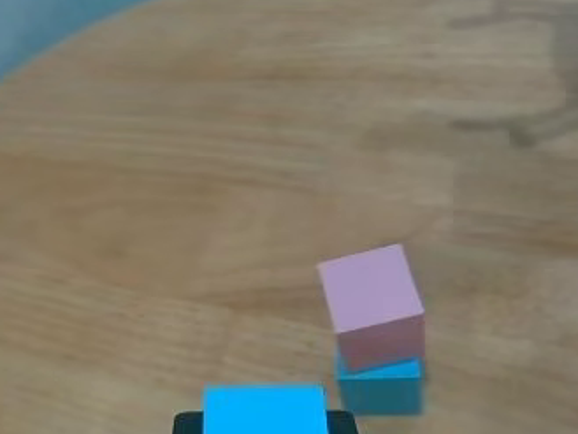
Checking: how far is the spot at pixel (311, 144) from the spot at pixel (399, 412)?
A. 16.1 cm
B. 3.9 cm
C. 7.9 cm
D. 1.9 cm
A.
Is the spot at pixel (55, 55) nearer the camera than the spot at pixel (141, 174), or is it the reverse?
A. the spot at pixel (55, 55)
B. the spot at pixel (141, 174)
B.
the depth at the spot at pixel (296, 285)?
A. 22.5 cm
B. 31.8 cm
B.
